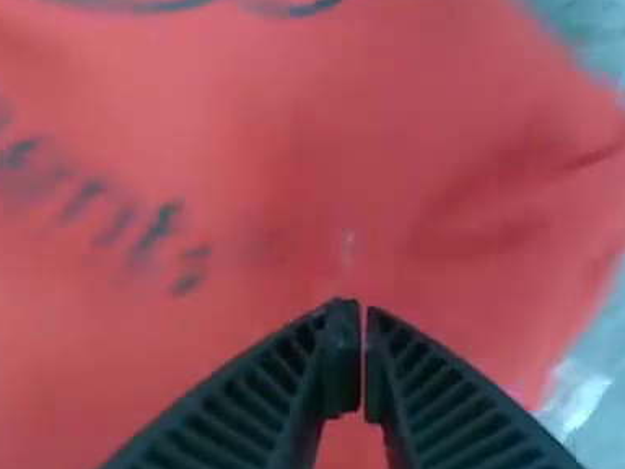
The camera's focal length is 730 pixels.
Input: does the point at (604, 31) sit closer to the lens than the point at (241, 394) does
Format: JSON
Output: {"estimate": false}
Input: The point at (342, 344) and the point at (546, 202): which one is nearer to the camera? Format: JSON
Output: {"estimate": "point at (342, 344)"}
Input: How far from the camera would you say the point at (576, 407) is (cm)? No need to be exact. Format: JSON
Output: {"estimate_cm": 24}
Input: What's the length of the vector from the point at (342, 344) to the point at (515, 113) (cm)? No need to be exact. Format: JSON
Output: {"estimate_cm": 12}
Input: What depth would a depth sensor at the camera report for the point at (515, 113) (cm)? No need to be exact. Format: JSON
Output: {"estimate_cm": 22}
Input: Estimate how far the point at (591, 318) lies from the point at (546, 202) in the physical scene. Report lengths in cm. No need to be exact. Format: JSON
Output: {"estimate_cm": 5}
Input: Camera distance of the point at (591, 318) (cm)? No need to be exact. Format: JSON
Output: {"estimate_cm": 24}
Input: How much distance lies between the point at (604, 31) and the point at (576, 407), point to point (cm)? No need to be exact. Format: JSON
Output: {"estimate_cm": 13}
